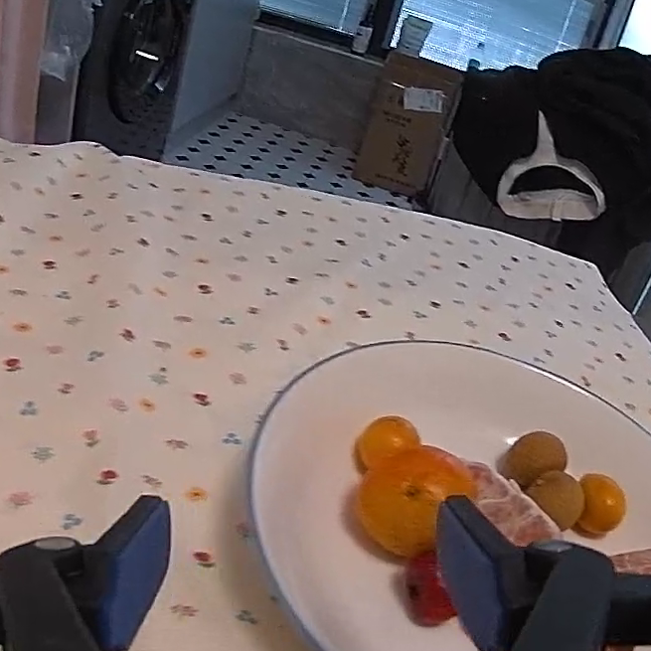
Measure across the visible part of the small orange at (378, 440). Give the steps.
Actual size ≈ 2.5 cm
Endpoints: (354, 452), (413, 424)
Size in pixels = √((413 − 354)² + (452 − 424)²) = 65 px
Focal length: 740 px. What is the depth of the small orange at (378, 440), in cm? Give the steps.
Depth = focal length × actual size / size in pixels = 740 × 2.5 / 65 = 28.5 cm
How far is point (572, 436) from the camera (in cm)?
32.5
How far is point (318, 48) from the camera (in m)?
2.618
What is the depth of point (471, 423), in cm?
32.5
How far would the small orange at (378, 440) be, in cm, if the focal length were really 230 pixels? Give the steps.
Depth = focal length × actual size / size in pixels = 230 × 2.5 / 65 = 8.8 cm
